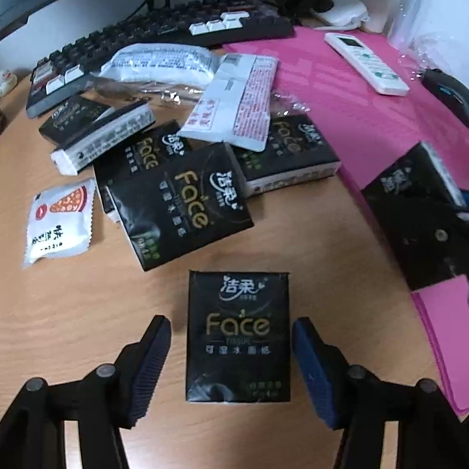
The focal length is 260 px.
**Question:** If the arms must not cross, with one working from the image's left and the other from its right, which object goes to the left arm, the white snack sachet at pixel 58,224 or the black tissue pack?
**Answer:** the white snack sachet

**Question:** To slide the black tissue pack until it touches the white snack sachet at pixel 58,224, which way, left or right, must the black tissue pack be pushed as seen in the image?
**Answer:** left

